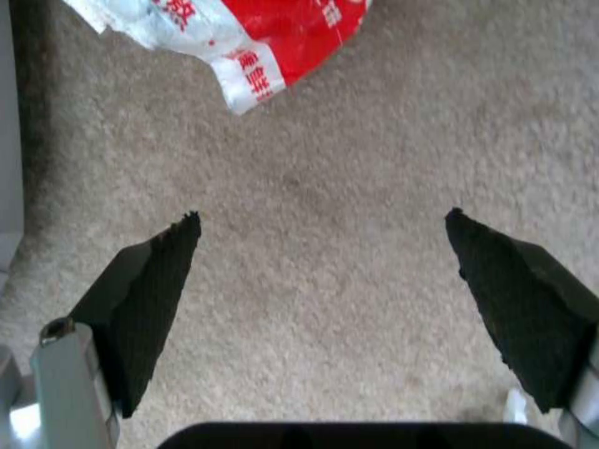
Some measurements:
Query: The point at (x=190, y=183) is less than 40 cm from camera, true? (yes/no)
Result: Yes
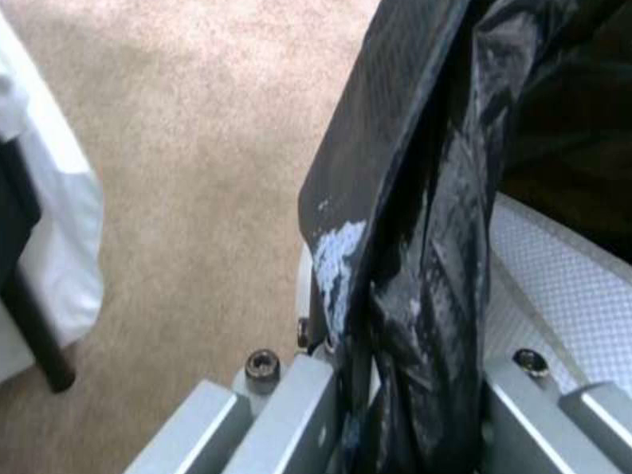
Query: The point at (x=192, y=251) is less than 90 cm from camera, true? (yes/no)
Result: Yes
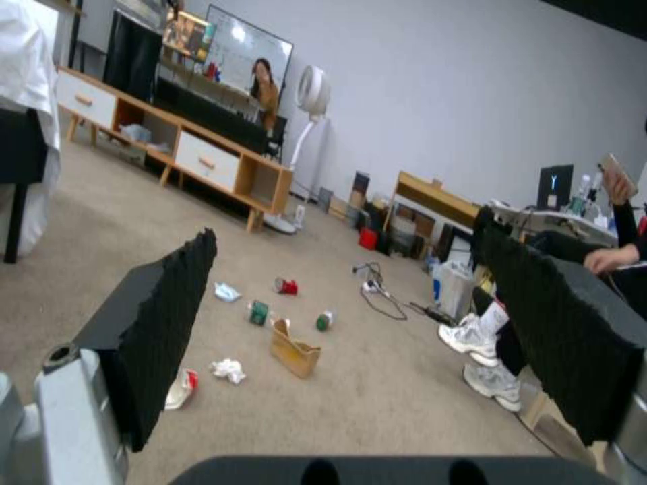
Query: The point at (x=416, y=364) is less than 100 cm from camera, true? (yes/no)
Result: No
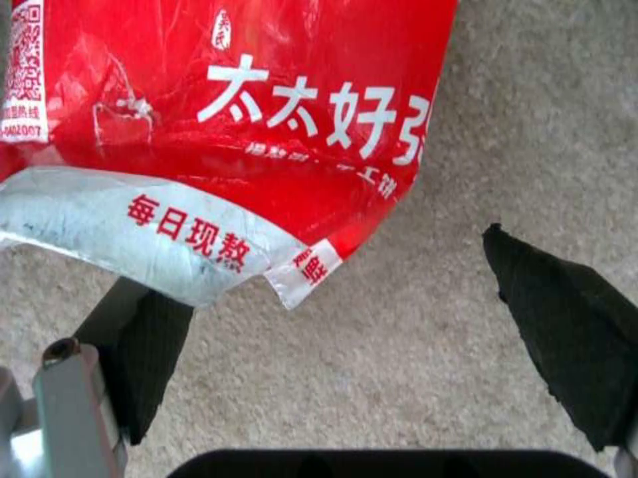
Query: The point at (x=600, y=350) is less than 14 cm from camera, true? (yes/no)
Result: Yes
